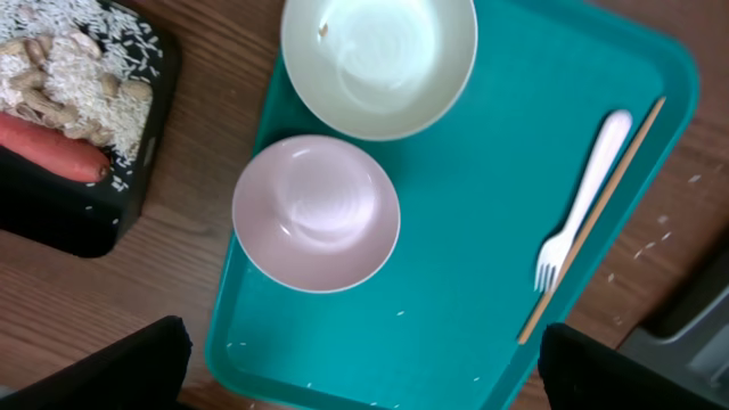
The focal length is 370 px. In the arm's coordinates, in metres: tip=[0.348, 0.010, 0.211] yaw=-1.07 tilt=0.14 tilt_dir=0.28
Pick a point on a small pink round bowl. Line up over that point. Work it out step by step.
Small pink round bowl: pixel (314, 198)
Going straight down, the gripper lands at: (357, 167)
Gap right in the image ≈ -0.034 m
Gap up in the image ≈ -0.029 m
Image right, in the arm's axes = (cos(yaw), sin(yaw)) = (cos(-1.07), sin(-1.07)) = (0.480, -0.877)
Image up, in the arm's axes = (-sin(yaw), cos(yaw)) = (0.877, 0.480)
Move = gap right × image right + gap up × image up = -0.034 × (0.480, -0.877) + (-0.029) × (0.877, 0.480) = (-0.042, 0.016) m
New position = tip + move = (0.348, 0.010) + (-0.042, 0.016) = (0.306, 0.026) m
Length of the move = √((-0.042)² + 0.016²) = 0.045 m
Lined up to begin with (within 0.02 m)? 0.045 ≥ 0.02, so no
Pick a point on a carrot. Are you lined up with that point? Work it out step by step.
Carrot: pixel (70, 157)
Going straight down, the gripper lands at: (357, 167)
Gap right in the image ≈ -0.211 m
Gap up in the image ≈ 0.007 m
Image right, in the arm's axes = (cos(yaw), sin(yaw)) = (cos(-1.07), sin(-1.07)) = (0.480, -0.877)
Image up, in the arm's axes = (-sin(yaw), cos(yaw)) = (0.877, 0.480)
Move = gap right × image right + gap up × image up = -0.211 × (0.480, -0.877) + 0.007 × (0.877, 0.480) = (-0.095, 0.188) m
New position = tip + move = (0.348, 0.010) + (-0.095, 0.188) = (0.253, 0.198) m
Length of the move = √((-0.095)² + 0.188²) = 0.211 m
Lined up (within 0.02 m)? 0.211 ≥ 0.02, so no
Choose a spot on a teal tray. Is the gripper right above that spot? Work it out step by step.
Teal tray: pixel (322, 352)
Going straight down, the gripper lands at: (357, 167)
Gap right in the image ≈ -0.032 m
Gap up in the image ≈ -0.188 m
Image right, in the arm's axes = (cos(yaw), sin(yaw)) = (cos(-1.07), sin(-1.07)) = (0.480, -0.877)
Image up, in the arm's axes = (-sin(yaw), cos(yaw)) = (0.877, 0.480)
Move = gap right × image right + gap up × image up = -0.032 × (0.480, -0.877) + (-0.188) × (0.877, 0.480) = (-0.180, -0.062) m
New position = tip + move = (0.348, 0.010) + (-0.180, -0.062) = (0.168, -0.052) m
Length of the move = √((-0.180)² + (-0.062)²) = 0.190 m
Lined up (within 0.02 m)? 0.190 ≥ 0.02, so no
